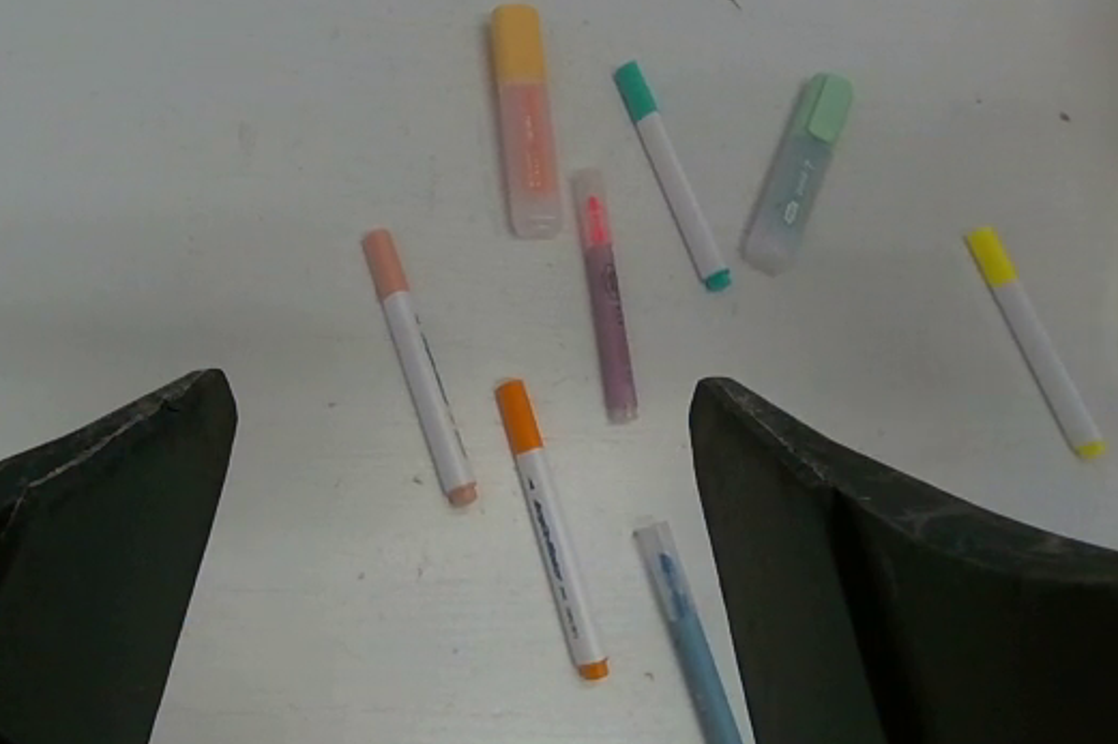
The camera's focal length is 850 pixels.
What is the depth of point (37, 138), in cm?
36.3
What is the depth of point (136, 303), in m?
0.348
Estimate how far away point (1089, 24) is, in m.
0.507
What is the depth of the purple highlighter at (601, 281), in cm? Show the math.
Physical size ~ 12.1 cm
Endpoints: (584, 170), (624, 422)
Apparent size = sqrt((624 - 584)**2 + (422 - 170)**2) = 255 px
Depth = focal length * physical size / apparent size = 850 * 12.1 / 255 = 40.3 cm
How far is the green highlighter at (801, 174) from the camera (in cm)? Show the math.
Physical size ~ 2.6 cm
Endpoints: (774, 164), (822, 182)
Apparent size = sqrt((822 - 774)**2 + (182 - 164)**2) = 51 px
Depth = focal length * physical size / apparent size = 850 * 2.6 / 51 = 43.3 cm
